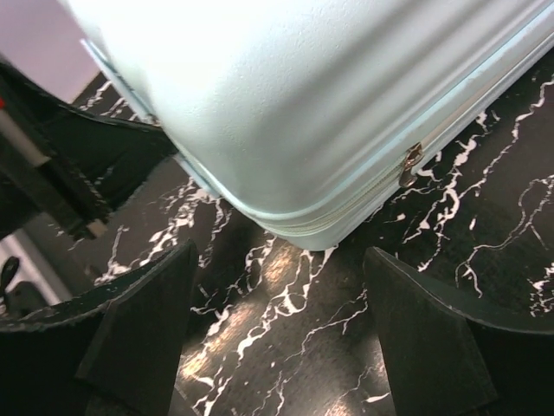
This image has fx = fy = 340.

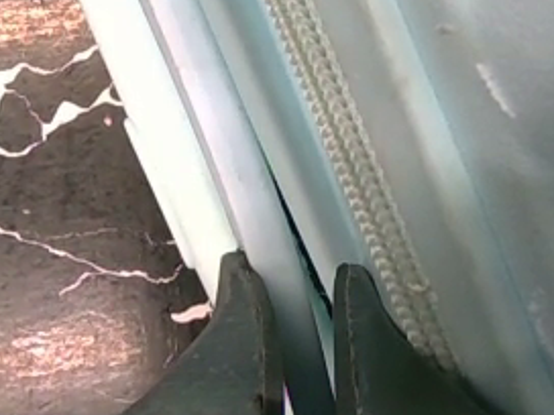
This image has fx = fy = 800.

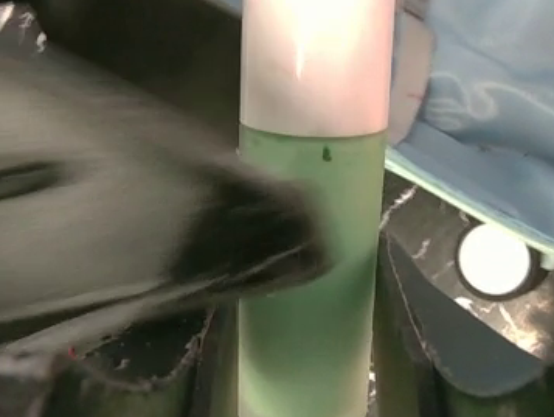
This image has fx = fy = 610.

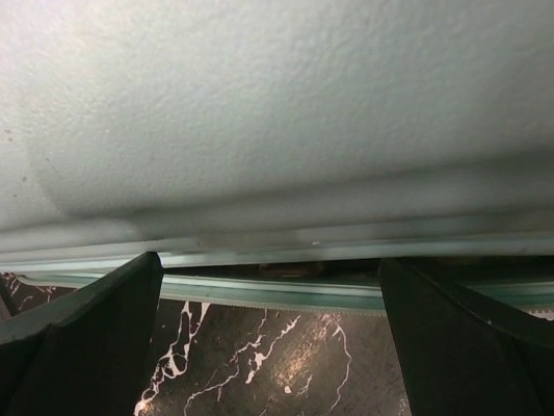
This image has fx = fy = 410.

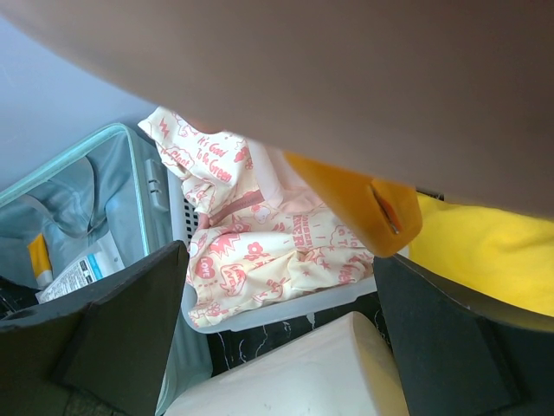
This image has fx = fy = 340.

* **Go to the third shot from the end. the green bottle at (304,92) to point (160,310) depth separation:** 0.8 inches.
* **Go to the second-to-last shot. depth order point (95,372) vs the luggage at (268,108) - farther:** Point (95,372).
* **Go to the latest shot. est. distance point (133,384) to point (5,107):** 21.3 inches.
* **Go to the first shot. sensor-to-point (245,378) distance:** 12.0 inches.
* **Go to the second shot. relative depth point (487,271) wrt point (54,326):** -4.9 inches.
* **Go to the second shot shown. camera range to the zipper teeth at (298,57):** 4.8 inches.
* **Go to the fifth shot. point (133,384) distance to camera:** 3.9 inches.
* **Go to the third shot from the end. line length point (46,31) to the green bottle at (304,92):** 3.0 inches.
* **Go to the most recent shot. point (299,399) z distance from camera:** 7.9 inches.
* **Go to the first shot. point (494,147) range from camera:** 12.0 inches.
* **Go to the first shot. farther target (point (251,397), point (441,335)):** Point (251,397).
